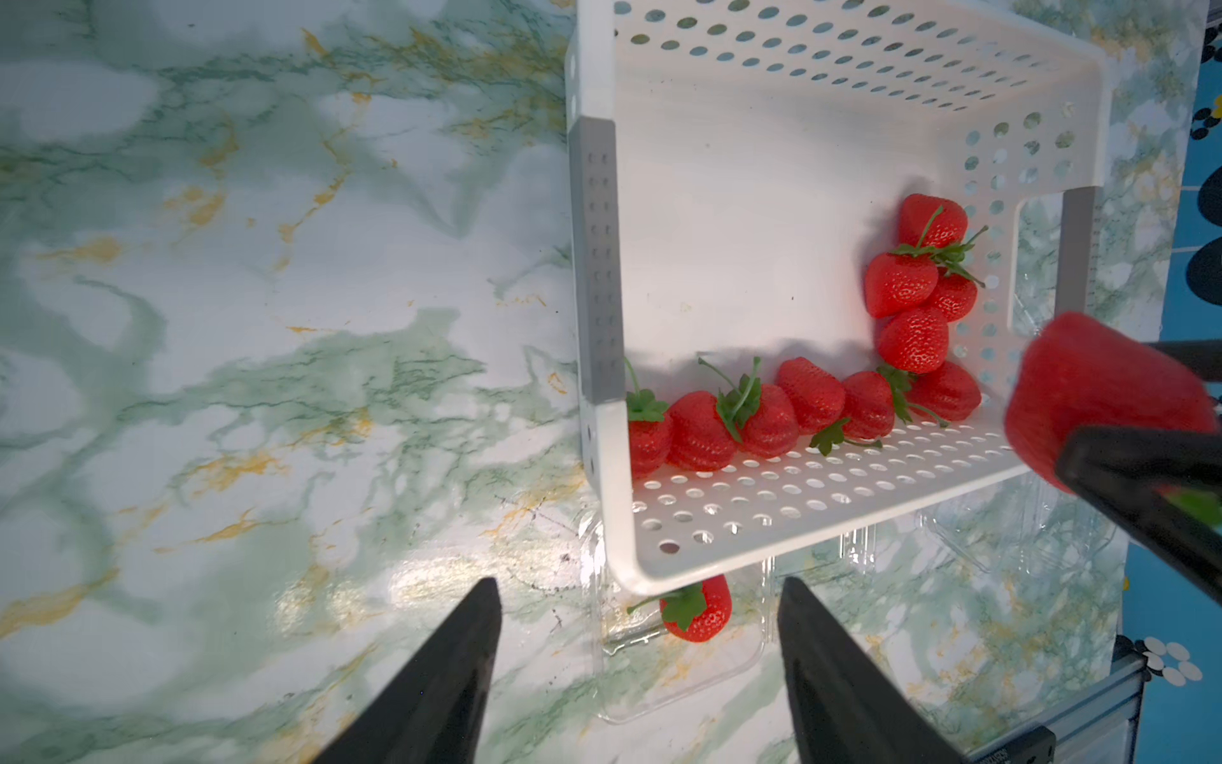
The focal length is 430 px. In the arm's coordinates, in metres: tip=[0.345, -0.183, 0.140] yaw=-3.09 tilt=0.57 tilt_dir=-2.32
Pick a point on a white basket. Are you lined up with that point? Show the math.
White basket: pixel (765, 155)
Where the gripper would land: (521, 451)
Error right in the picture ≈ 0.140 m
Error up in the picture ≈ 0.148 m
Picture right, in the arm's axes = (cos(yaw), sin(yaw)) = (cos(-3.09), sin(-3.09)) = (-0.999, -0.052)
Picture up, in the arm's axes = (-sin(yaw), cos(yaw)) = (0.052, -0.999)
Move = error right × picture right + error up × picture up = 0.140 × (-0.999, -0.052) + 0.148 × (0.052, -0.999) = (-0.132, -0.155) m
New position = tip + move = (0.345, -0.183) + (-0.132, -0.155) = (0.213, -0.338) m
Length of the move = √((-0.132)² + (-0.155)²) = 0.204 m
Lined up (within 0.02 m)? 0.204 ≥ 0.02, so no
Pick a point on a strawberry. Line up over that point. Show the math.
Strawberry: pixel (812, 388)
Where the gripper would land: (521, 451)
Error right in the picture ≈ 0.155 m
Error up in the picture ≈ 0.024 m
Picture right, in the arm's axes = (cos(yaw), sin(yaw)) = (cos(-3.09), sin(-3.09)) = (-0.999, -0.052)
Picture up, in the arm's axes = (-sin(yaw), cos(yaw)) = (0.052, -0.999)
Move = error right × picture right + error up × picture up = 0.155 × (-0.999, -0.052) + 0.024 × (0.052, -0.999) = (-0.154, -0.032) m
New position = tip + move = (0.345, -0.183) + (-0.154, -0.032) = (0.191, -0.215) m
Length of the move = √((-0.154)² + (-0.032)²) = 0.157 m
Already lined up (within 0.02 m)? 0.157 ≥ 0.02, so no
